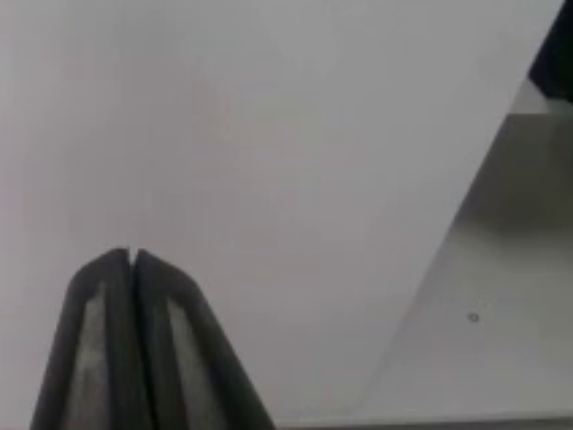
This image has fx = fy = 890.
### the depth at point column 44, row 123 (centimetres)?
30.7 cm

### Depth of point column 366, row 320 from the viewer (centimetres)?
43.7 cm

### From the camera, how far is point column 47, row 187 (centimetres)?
32.8 cm

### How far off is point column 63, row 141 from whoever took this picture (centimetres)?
31.5 cm

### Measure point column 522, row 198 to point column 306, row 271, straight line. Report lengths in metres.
0.283 m

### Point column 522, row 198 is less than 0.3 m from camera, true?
no

